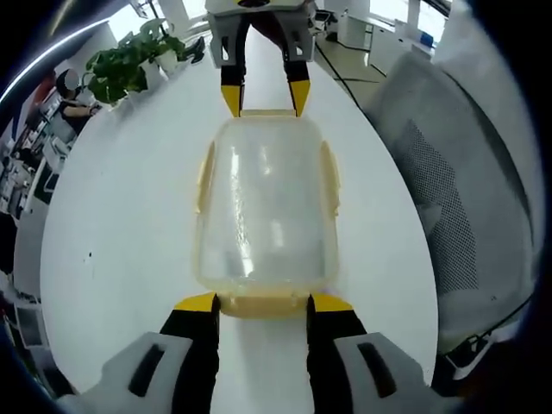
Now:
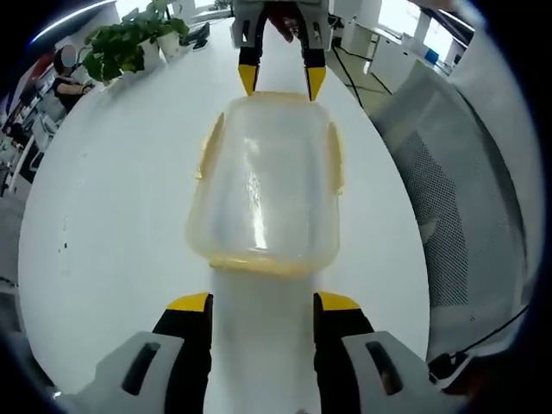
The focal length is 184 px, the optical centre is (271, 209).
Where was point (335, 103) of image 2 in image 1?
[328, 101]
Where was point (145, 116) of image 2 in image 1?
[153, 133]
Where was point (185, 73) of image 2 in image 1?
[186, 88]
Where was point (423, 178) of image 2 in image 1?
[422, 166]
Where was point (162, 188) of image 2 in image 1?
[175, 197]
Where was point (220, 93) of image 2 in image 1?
[220, 105]
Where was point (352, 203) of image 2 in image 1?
[347, 196]
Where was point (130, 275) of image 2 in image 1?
[151, 276]
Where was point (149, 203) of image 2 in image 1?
[164, 211]
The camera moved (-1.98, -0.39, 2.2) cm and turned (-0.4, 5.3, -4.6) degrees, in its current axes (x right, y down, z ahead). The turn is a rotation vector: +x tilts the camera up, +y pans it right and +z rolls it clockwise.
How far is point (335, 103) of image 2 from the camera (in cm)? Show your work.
Same point in image 1: (328, 101)
Lens distortion: too large to triangulate
Depth: about 28.2 cm
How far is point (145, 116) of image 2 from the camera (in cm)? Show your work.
Same point in image 1: (153, 133)
Lens distortion: too large to triangulate
Depth: about 27.3 cm
